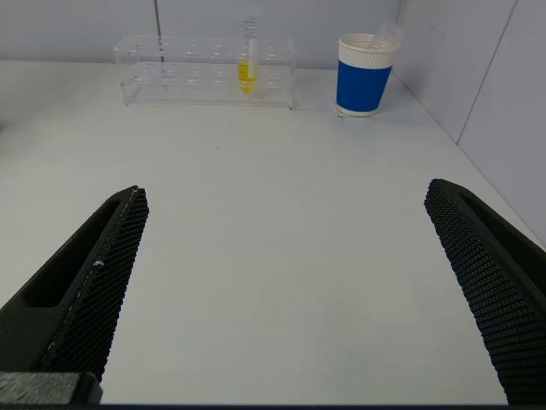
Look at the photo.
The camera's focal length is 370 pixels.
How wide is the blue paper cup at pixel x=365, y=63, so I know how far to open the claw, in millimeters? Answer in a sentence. The estimated width of the blue paper cup at pixel x=365, y=63 is 63 millimeters.
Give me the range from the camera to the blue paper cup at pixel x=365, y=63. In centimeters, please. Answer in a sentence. Relative to the camera, the blue paper cup at pixel x=365, y=63 sits at a depth of 45.3 centimeters.
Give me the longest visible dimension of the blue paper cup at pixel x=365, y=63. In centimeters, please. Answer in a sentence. The span of the blue paper cup at pixel x=365, y=63 along its longest direction is 11.1 centimeters.
